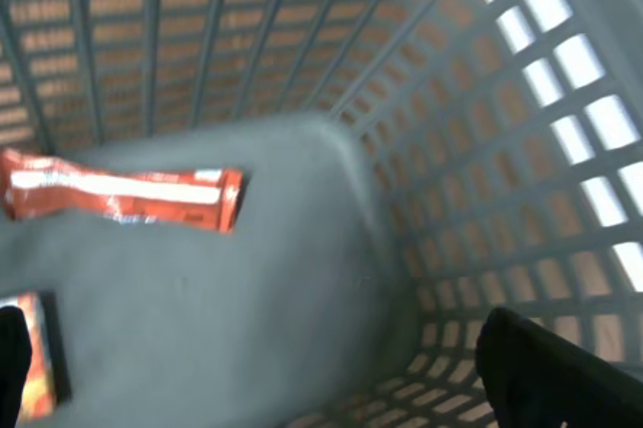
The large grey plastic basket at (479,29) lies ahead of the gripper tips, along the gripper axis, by 21.4 centimetres.
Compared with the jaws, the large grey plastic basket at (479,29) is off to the right.
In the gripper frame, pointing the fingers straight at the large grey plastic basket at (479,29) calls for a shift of 13.4 centimetres to the right and 2.4 centimetres up.
